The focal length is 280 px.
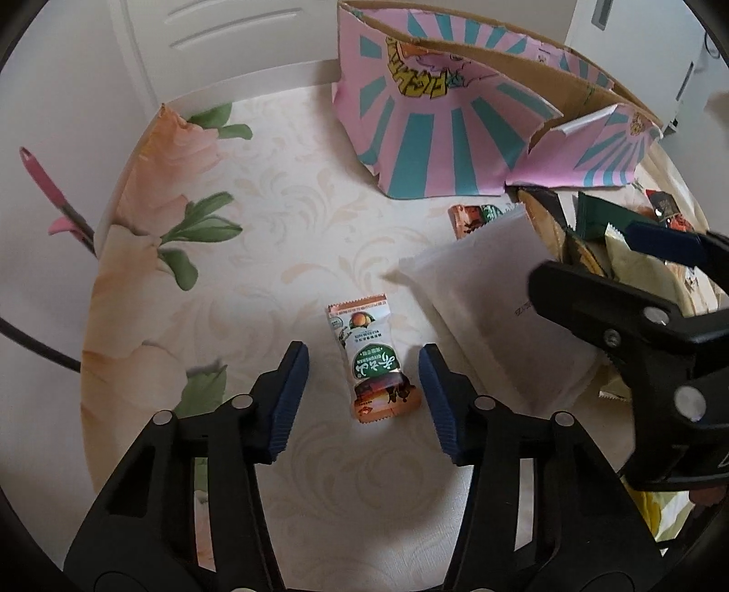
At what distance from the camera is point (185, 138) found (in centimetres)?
21.1

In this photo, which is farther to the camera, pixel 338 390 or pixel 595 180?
pixel 595 180

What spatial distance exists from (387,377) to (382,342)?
0.054 feet

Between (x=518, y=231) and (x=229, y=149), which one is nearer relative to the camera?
(x=518, y=231)

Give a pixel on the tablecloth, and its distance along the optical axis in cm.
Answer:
(283, 237), 15.6 cm

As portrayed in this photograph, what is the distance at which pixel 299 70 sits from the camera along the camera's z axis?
0.22 meters

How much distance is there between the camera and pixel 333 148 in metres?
0.20

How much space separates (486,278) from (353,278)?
66 millimetres

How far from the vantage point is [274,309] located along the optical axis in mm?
135

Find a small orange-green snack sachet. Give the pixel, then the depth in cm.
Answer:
(372,360), 11.8 cm

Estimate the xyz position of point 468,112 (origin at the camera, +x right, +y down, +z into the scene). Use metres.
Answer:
(0.051, -0.082, 0.115)

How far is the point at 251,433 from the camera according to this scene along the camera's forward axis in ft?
0.22

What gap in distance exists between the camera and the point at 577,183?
180mm

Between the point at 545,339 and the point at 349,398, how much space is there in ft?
0.29

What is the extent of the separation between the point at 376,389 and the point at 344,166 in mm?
147

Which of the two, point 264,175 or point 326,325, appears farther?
point 264,175

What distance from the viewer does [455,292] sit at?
0.12 metres

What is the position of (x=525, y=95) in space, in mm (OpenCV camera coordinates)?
(74, -85, 94)

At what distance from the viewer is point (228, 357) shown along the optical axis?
4.79 inches
